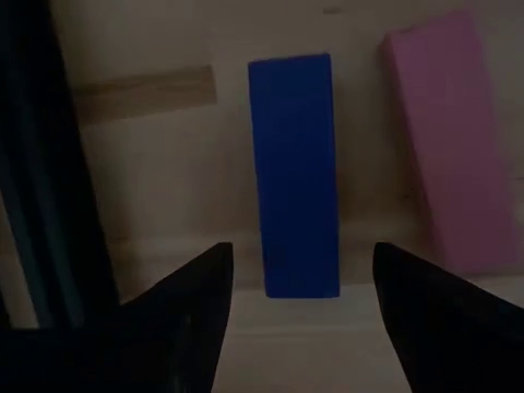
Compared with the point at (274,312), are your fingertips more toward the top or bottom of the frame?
Top.
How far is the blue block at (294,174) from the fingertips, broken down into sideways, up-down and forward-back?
0.3 cm to the left, 2.5 cm up, 1.2 cm forward.
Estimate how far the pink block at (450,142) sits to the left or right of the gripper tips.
4.4 cm to the right.
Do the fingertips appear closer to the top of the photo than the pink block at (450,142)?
No.
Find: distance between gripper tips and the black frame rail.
11.4 cm.
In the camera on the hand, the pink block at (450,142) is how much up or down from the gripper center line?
3.5 cm up.
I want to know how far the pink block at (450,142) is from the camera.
10.7 cm.
